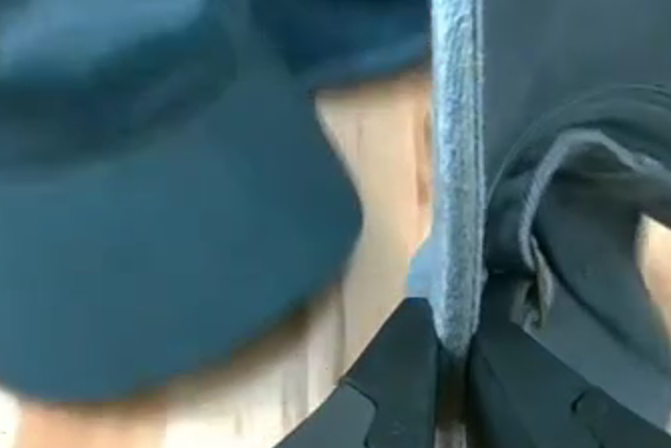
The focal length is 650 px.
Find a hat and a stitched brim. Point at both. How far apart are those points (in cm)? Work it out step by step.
Hat: at (51, 105), depth ≈ 19.2 cm
Stitched brim: at (95, 274), depth ≈ 19.6 cm
Gap across the image ≈ 5.2 cm
Depth gap = 19.6 − 19.2 = 0.4 cm
Total distance = √(gap across the image² + depth gap²) = √(5.2² + 0.4²) = 5.2 cm
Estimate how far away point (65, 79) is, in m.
0.191
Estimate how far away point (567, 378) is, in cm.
7.7
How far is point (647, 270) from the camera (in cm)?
28.1
